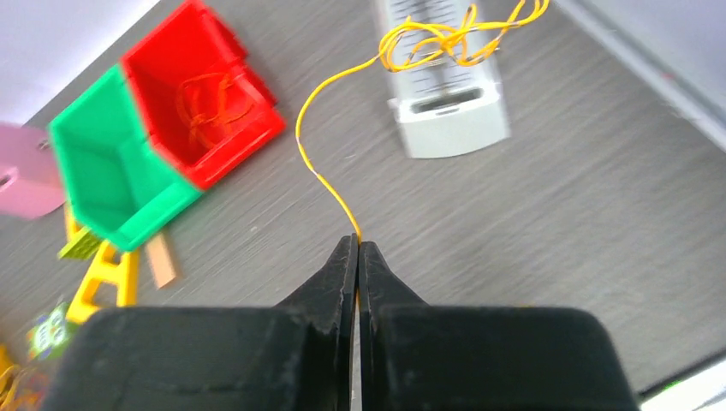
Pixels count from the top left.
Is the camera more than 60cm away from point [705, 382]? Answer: No
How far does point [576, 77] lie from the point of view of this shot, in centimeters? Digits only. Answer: 32.4
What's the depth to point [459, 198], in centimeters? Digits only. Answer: 33.5
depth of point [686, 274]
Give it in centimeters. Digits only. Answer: 26.8
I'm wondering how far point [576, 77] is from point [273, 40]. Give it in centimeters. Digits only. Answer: 33.8
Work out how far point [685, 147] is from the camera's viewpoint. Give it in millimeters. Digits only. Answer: 285
